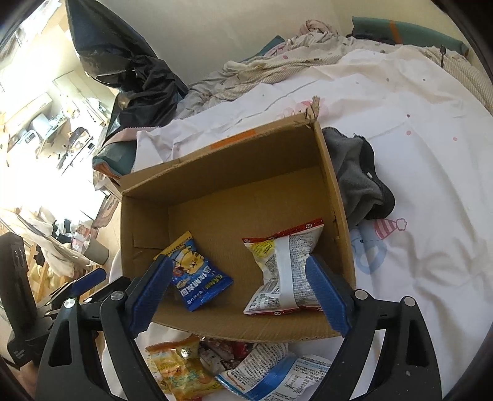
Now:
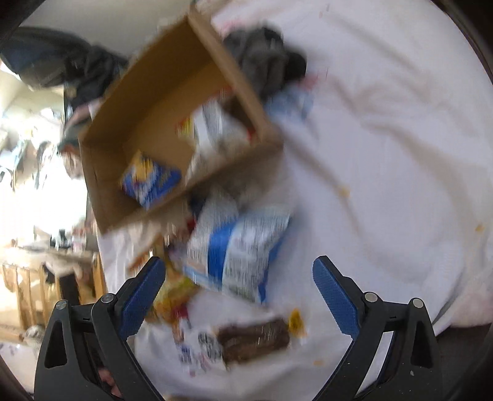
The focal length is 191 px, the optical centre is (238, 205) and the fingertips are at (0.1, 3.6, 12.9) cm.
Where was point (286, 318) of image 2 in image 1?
out of view
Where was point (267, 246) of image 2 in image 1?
[309, 388]
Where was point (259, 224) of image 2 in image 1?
[309, 373]
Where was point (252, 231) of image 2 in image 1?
[302, 378]
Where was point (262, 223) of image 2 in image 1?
[311, 372]
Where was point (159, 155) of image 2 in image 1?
[211, 249]
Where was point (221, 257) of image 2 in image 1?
[268, 390]
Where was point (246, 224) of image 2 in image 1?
[298, 370]
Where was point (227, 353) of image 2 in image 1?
out of view
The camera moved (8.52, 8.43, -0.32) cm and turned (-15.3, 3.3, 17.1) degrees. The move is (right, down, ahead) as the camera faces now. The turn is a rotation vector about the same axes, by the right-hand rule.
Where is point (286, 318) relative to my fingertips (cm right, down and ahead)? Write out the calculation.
In image 1: out of view, so can't triangulate
Estimated depth: about 16.5 cm
Right of the camera: about 4.9 cm
Down from the camera: about 11.5 cm
From the fingertips = (right, down, depth) - fingertips = (4.9, 11.5, 16.5) - (0.1, 3.6, 12.9) = (4.8, 7.9, 3.6) cm
Between the fingers? no
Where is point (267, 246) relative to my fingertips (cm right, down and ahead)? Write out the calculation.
In image 1: (309, 388)
Lens distortion: too large to triangulate
Estimated depth: about 16.4 cm
Right of the camera = (x - centre x) * depth / focal length = (267 - 238) * 16.4 / 191 = 2.5 cm
Down from the camera = (y - centre y) * depth / focal length = (246 - 205) * 16.4 / 191 = 3.5 cm
From the fingertips = (right, down, depth) - fingertips = (2.5, 3.5, 16.4) - (0.1, 3.6, 12.9) = (2.4, -0.1, 3.5) cm
Between the fingers? no
